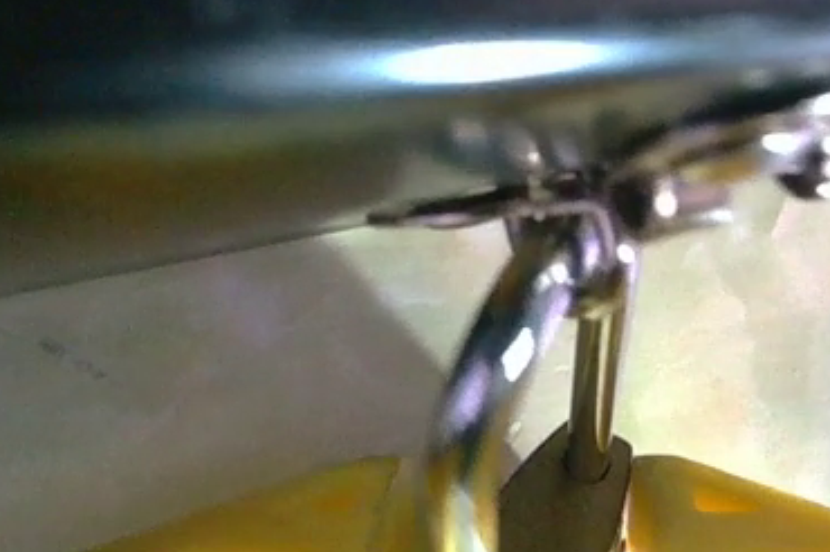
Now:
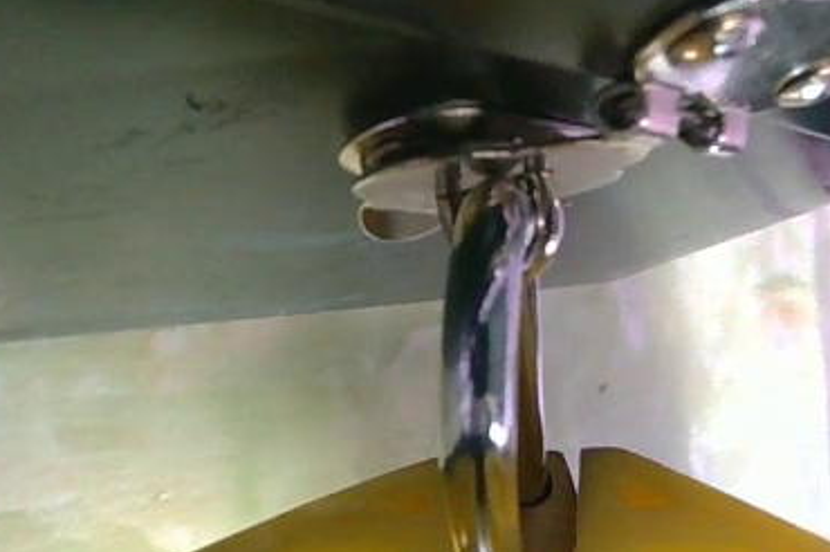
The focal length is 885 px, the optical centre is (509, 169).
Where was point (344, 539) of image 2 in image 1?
on the gripper
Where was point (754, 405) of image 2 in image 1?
out of view
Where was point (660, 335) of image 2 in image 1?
out of view
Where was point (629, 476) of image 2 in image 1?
on the gripper
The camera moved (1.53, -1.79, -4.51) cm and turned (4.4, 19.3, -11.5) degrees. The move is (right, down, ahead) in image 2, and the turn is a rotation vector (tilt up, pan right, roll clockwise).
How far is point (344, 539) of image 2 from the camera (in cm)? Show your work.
Match in image 1: it moves with the camera, so can't triangulate
Estimated depth ≈ 7.1 cm
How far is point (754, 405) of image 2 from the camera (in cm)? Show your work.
Match in image 1: out of view, so can't triangulate
Estimated depth ≈ 35.4 cm
